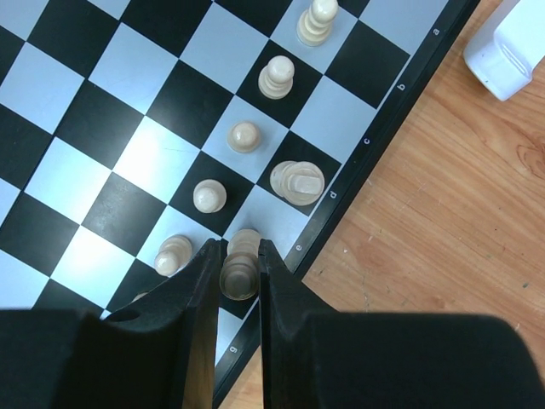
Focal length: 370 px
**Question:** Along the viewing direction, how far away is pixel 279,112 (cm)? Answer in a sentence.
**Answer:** Seen from the camera, pixel 279,112 lies at a depth of 18.0 cm.

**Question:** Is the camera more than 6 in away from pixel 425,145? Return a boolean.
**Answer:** true

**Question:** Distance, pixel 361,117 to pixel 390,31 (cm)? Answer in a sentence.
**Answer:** The distance separating pixel 361,117 and pixel 390,31 is roughly 4.4 cm.

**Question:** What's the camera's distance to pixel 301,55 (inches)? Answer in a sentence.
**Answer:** Seen from the camera, pixel 301,55 lies at a depth of 7.0 in.

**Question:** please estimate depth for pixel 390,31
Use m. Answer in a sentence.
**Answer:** From the viewpoint of this photo, pixel 390,31 is 0.181 m away.

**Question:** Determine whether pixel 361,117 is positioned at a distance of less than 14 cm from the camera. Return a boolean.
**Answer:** false

